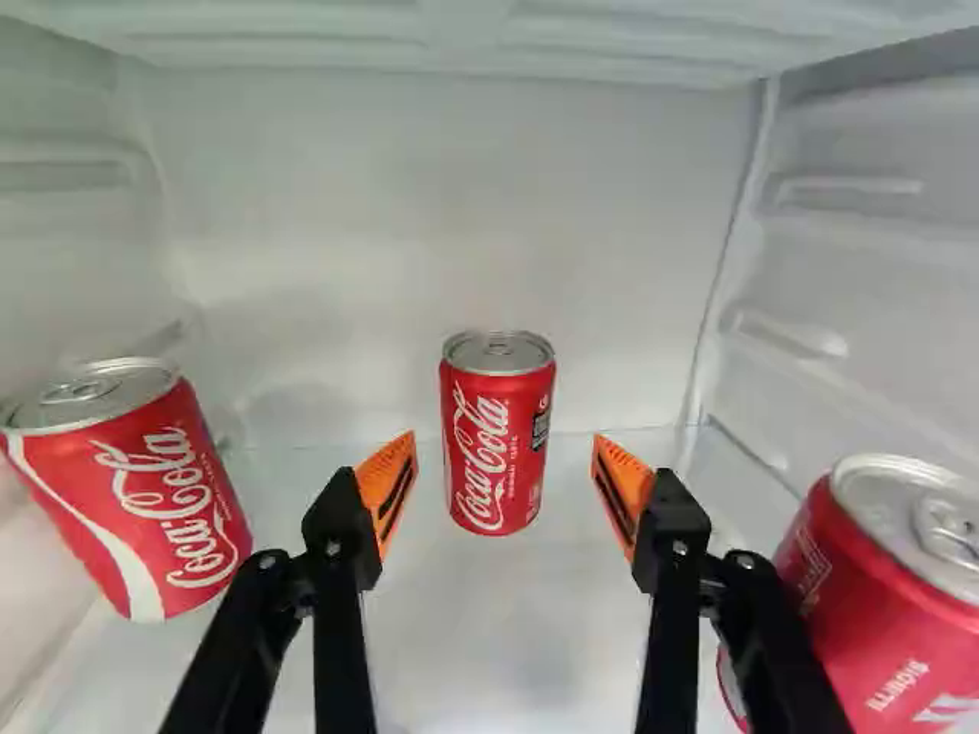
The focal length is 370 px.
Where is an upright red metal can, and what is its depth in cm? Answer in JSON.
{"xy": [496, 435], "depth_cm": 16.9}
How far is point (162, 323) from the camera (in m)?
0.210
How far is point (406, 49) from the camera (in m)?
0.157
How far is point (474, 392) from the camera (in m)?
0.163
